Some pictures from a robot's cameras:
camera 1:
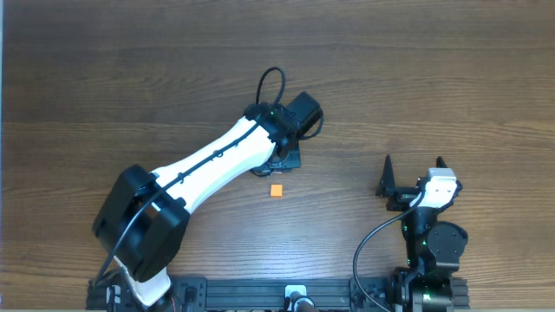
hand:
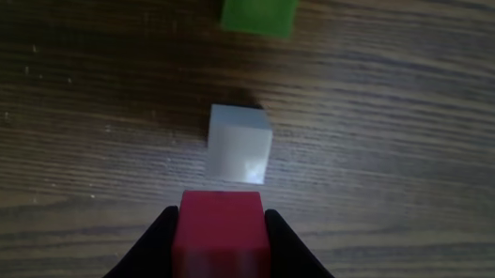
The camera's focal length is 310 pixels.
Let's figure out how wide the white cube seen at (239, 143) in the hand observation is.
0.026 metres
